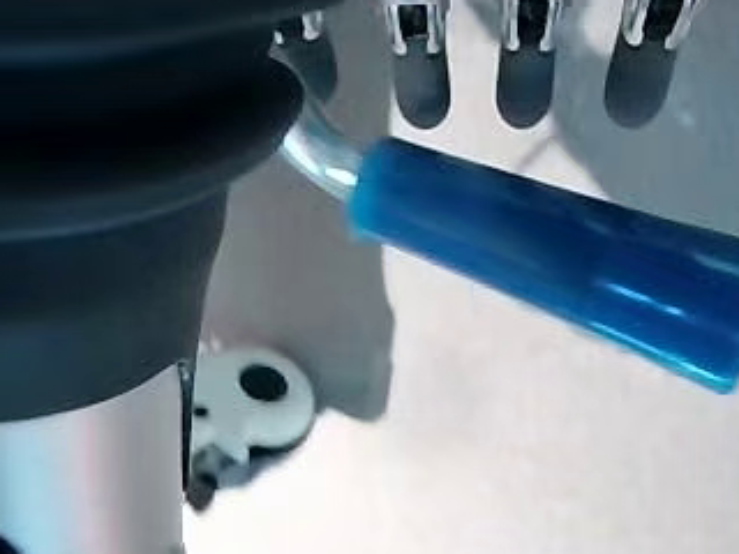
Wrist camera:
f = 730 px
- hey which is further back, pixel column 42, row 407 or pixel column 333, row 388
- Pixel column 333, row 388, it's more distant.
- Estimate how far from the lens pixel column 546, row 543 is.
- 0.660 m or so.
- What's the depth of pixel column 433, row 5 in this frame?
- Somewhere near 0.159 m.
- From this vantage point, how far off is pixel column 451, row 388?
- About 0.648 m.
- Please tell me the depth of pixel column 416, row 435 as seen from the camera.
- Around 0.680 m.
